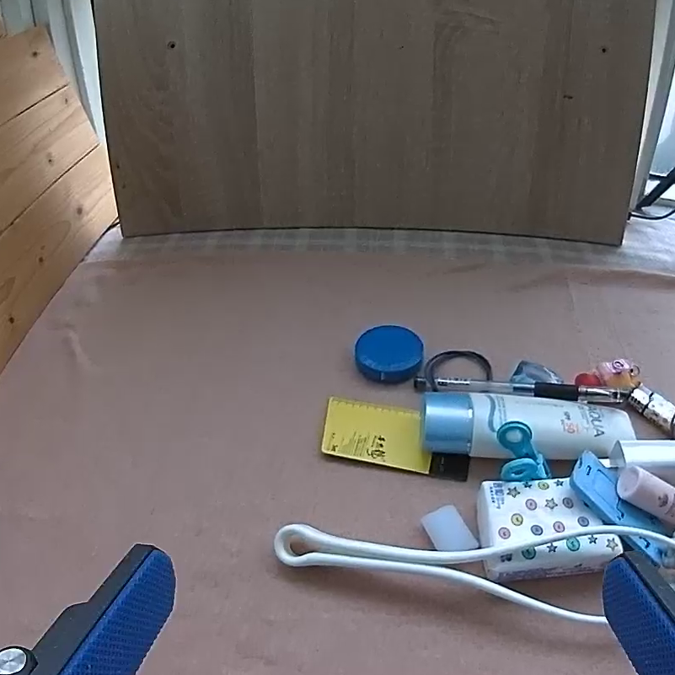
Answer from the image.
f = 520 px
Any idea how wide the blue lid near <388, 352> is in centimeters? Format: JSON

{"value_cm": 4.9}

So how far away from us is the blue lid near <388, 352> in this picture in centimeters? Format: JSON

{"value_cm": 36.8}

